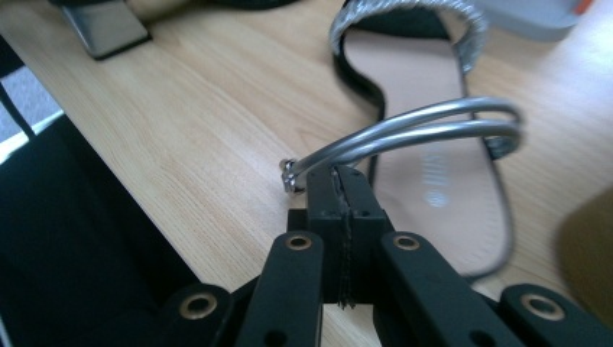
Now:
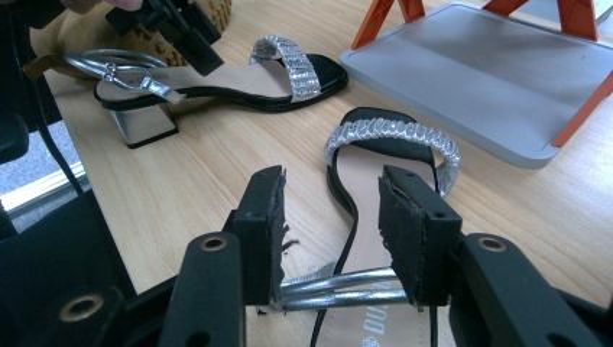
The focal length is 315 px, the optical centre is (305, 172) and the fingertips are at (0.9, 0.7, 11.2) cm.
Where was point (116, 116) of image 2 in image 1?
[71, 15]
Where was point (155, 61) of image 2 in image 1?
out of view
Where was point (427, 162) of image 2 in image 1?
[443, 38]
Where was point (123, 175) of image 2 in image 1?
[95, 89]
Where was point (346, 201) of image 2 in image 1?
[366, 89]
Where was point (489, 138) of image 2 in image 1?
[505, 13]
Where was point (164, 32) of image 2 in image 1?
out of view
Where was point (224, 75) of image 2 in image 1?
out of view
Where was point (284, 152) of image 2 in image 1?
[281, 49]
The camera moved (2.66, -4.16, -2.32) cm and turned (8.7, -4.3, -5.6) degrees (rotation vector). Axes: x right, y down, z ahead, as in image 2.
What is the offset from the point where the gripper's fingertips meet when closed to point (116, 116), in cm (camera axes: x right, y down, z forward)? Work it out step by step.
In image 1: (71, 15)
Lens distortion: small
Corrected for the turn = (71, 15) rotated by (-8.7, 4.3, 5.6) degrees = (131, 58)
Parallax in y = 58 - 116 = -58 px
Pixels from centre = 58 - 172 = -114 px
Depth = (focal length * move down - pixels from centre * move ahead) / parallax = (315 * (-4.16) - (-114) * (-2.32)) / (-58) = (-1310.4 - 264.48) / (-58) = -1574.88 / (-58) = 27.2 cm
Right of the camera ≈ -16.5 cm
Down from the camera ≈ -4.9 cm
From the fingertips = (right, down, depth) - fingertips = (-16.5, -4.9, 27.2) - (0.9, 0.7, 11.2) = (-17.4, -5.6, 16.0) cm
Between the fingers? no
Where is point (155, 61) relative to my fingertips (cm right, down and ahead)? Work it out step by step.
In image 1: out of view, so can't triangulate
Depth ≈ 29.6 cm
Right of the camera ≈ -14.2 cm
Down from the camera ≈ -10.6 cm
From the fingertips = (right, down, depth) - fingertips = (-14.2, -10.6, 29.6) - (0.9, 0.7, 11.2) = (-15.1, -11.3, 18.4) cm
Between the fingers? no
